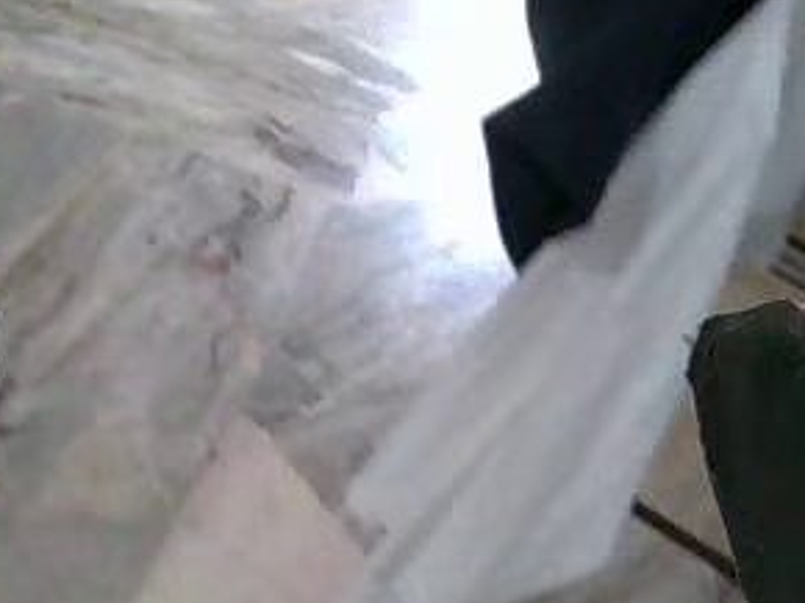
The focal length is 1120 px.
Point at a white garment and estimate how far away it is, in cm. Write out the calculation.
Pixel: (501, 487)
Edge pixels: (507, 292), (670, 422)
Span in the image = sqrt((670 - 507)**2 + (422 - 292)**2) = 208 px
Physical span ~ 9.9 cm
Distance from the camera = focal length * physical span / span in the image = 1120 * 9.9 / 208 = 53.3 cm
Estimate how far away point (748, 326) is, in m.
0.095
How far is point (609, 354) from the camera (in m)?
0.521
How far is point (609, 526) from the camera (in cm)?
56.6
